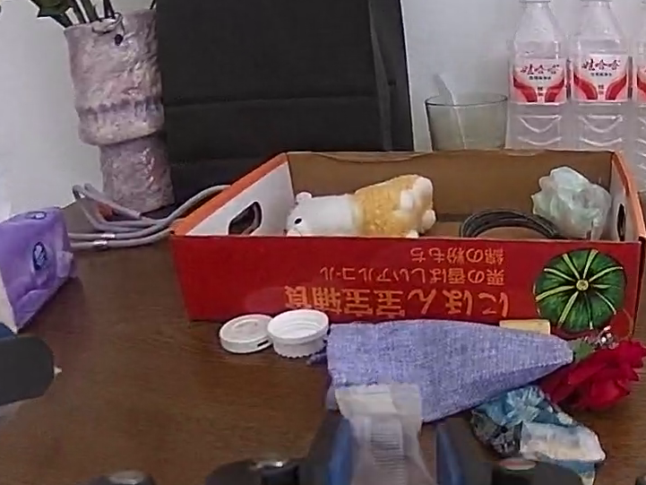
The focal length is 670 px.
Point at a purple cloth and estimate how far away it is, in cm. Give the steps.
Location: (459, 363)
Edge pixels: (329, 370), (555, 370)
Span in the image = 555 - 329 = 226 px
Actual span ≈ 12.0 cm
Depth = focal length * actual span / span in the image = 670 * 12.0 / 226 = 35.6 cm
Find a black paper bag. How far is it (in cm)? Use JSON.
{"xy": [279, 19], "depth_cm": 61.1}
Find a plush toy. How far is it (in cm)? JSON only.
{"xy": [393, 205], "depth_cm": 53.8}
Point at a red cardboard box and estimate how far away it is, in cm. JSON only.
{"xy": [235, 257], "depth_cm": 44.8}
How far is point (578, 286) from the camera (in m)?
0.399
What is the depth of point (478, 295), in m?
0.418
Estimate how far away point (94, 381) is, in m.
0.414
